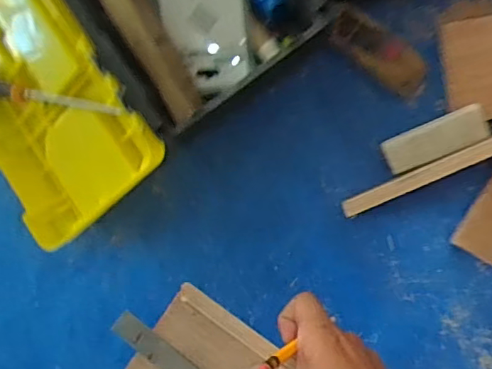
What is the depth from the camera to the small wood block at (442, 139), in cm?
57.8
